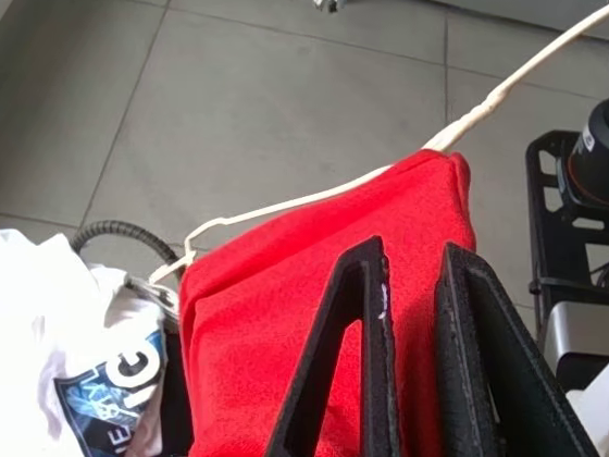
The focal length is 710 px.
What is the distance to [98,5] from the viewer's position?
152.3 centimetres

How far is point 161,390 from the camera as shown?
2.113 feet

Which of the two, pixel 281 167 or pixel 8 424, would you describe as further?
pixel 281 167

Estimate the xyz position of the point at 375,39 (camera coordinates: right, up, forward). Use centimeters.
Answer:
(15.4, 40.1, 155.1)

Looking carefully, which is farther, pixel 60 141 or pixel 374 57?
pixel 374 57

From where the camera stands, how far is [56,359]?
635 millimetres

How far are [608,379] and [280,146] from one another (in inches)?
36.75

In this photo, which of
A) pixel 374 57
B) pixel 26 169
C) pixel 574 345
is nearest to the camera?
pixel 574 345

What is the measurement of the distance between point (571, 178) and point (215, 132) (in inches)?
30.83

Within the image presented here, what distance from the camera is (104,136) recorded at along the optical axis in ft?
4.265

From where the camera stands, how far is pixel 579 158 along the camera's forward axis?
2.227 ft

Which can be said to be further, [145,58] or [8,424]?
[145,58]

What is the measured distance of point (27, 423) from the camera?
58.9cm

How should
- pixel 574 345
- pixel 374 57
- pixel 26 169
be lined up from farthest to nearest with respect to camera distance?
pixel 374 57 → pixel 26 169 → pixel 574 345

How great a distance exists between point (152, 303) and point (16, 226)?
0.570 m

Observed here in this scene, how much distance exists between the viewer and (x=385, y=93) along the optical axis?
1451 millimetres

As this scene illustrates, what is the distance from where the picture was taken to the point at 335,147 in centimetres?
134.4

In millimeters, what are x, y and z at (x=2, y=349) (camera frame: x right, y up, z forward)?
(-264, -107, 627)

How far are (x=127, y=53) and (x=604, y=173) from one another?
1.047 metres

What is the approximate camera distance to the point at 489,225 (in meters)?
1.292

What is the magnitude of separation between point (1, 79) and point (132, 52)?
0.245m

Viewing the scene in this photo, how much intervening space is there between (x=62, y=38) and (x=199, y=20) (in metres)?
0.275

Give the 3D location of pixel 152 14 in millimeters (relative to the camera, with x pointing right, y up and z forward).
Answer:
(-310, 437, 1525)
